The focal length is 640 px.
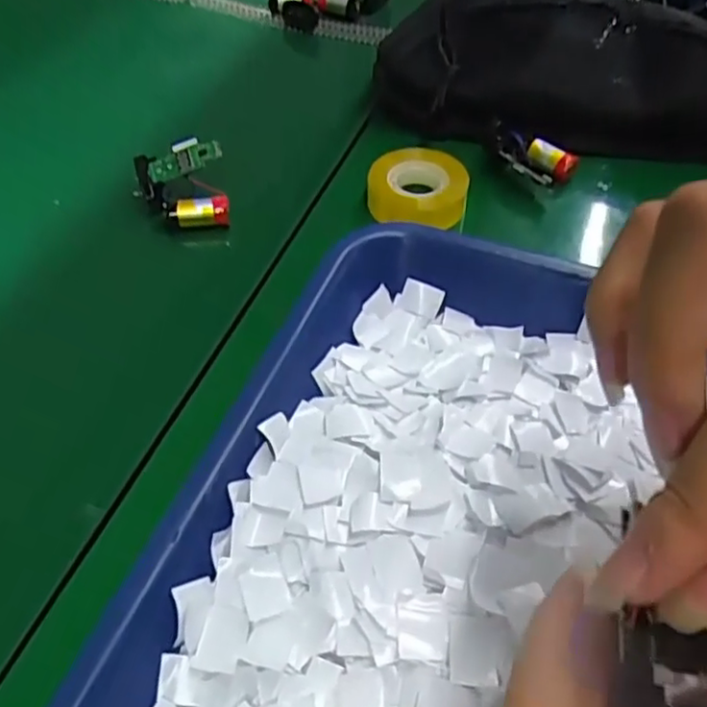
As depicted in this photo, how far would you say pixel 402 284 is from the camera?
32.0cm

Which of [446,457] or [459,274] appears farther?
[459,274]

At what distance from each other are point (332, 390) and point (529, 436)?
85 mm

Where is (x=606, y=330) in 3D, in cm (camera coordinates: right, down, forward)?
(6.1, -0.5, 15.4)

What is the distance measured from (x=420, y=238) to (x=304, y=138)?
0.29 meters

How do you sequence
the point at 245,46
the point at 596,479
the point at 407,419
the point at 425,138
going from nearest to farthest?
1. the point at 596,479
2. the point at 407,419
3. the point at 425,138
4. the point at 245,46

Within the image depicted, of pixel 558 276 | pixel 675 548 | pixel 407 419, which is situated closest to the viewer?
pixel 675 548

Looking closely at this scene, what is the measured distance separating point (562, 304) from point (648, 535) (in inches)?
7.53

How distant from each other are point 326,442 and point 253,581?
0.199ft

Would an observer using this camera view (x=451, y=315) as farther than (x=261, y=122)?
No

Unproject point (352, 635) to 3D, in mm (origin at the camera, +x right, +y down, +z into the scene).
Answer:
(0, 92, 209)

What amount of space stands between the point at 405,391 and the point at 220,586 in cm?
10.9

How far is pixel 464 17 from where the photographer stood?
0.41 m

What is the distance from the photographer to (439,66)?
1.343 feet

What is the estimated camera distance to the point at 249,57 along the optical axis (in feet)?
1.76

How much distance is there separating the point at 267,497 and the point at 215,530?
0.02 meters

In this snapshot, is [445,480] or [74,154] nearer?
[445,480]

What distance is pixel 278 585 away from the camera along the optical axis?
218 mm

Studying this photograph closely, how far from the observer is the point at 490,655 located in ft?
0.67

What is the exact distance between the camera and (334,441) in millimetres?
253

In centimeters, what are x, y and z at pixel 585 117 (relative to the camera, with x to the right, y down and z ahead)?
(14.3, -14.6, 39.5)

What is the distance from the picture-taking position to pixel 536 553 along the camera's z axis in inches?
8.51

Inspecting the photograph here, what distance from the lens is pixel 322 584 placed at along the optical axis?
0.21 m
